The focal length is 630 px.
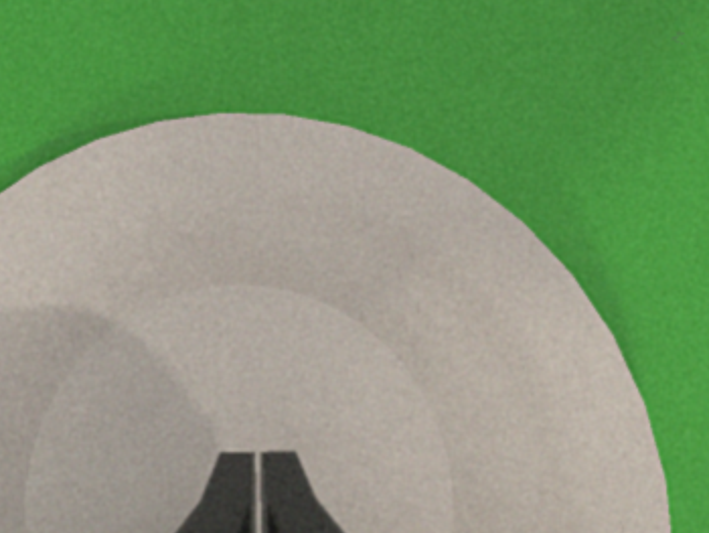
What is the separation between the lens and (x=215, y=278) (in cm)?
14.3

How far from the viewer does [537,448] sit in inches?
5.23

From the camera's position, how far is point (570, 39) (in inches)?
6.97

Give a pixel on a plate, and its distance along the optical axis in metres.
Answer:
(193, 351), 0.138 metres

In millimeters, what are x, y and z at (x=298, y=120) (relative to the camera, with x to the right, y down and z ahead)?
(-13, -32, 141)

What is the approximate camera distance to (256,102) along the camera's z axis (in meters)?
0.163

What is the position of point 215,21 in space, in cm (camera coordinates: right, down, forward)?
(-3.8, -6.5, 16.9)

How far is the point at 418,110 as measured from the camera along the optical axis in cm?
16.7

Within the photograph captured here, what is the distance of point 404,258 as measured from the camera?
0.142 metres

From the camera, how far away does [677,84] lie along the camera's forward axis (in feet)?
0.578

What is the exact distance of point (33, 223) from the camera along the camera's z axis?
130mm
